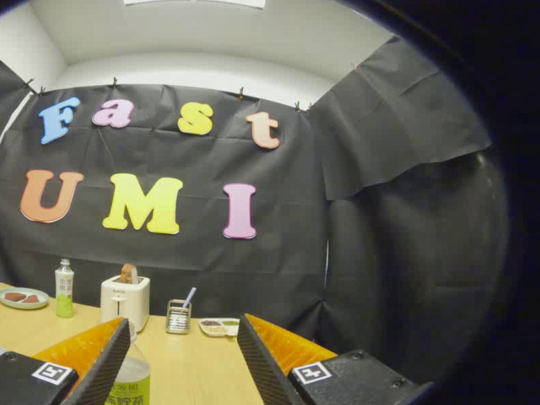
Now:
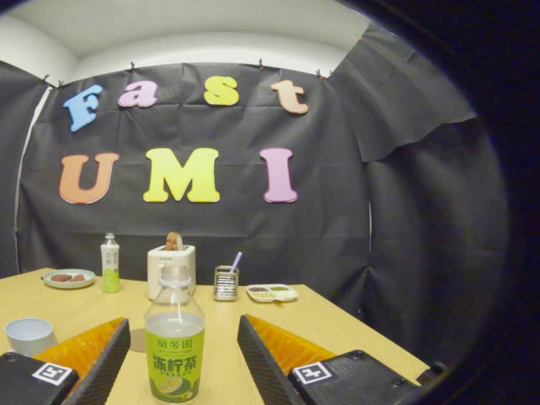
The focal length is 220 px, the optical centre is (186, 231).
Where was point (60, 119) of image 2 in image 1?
[33, 128]
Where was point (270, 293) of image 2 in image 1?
[222, 327]
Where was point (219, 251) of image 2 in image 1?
[174, 283]
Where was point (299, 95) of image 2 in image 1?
[272, 129]
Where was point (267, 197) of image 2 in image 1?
[226, 232]
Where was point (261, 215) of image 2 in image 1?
[218, 249]
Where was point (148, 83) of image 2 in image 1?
[125, 102]
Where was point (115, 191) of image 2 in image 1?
[75, 213]
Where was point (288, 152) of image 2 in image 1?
[252, 189]
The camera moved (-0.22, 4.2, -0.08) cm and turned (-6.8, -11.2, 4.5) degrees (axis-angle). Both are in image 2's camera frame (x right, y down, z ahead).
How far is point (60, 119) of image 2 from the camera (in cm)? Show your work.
In image 1: (33, 128)
Lens distortion: too large to triangulate
Depth ~ 98.3 cm
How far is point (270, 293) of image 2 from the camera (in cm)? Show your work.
In image 1: (222, 327)
Lens distortion: too large to triangulate
Depth ~ 62.5 cm
